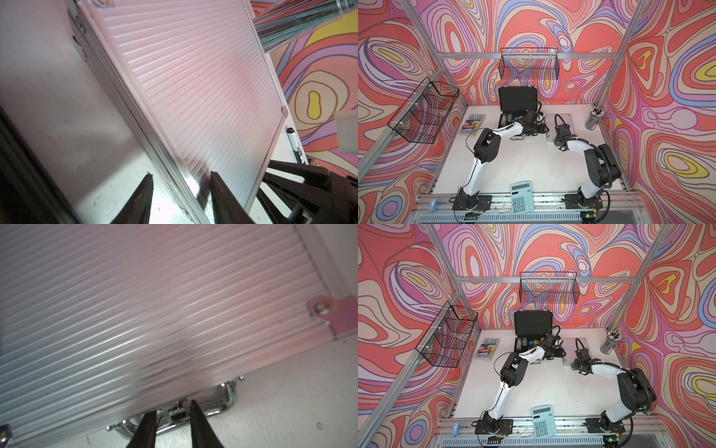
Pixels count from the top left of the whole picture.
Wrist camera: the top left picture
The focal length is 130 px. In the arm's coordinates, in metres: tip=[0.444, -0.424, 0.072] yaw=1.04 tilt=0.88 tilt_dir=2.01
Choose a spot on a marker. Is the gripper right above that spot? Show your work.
Marker: pixel (295, 145)
Spot straight below the gripper: (179, 181)
Gap right in the image ≈ 0.411 m
Gap up in the image ≈ 0.014 m
Image right, in the arm's axes = (cos(yaw), sin(yaw)) = (cos(1.04), sin(1.04)) = (0.506, 0.862)
Image up, in the arm's axes = (-sin(yaw), cos(yaw)) = (-0.862, 0.506)
Move = gap right · image right + gap up · image up = 0.411 · (0.506, 0.862) + 0.014 · (-0.862, 0.506) = (0.196, 0.361) m
New position = tip + move = (0.444, -0.424) + (0.196, 0.361) = (0.640, -0.063) m
Distance to move = √(0.196² + 0.361²) = 0.411 m
Lined up (within 0.02 m)? 0.411 ≥ 0.02, so no
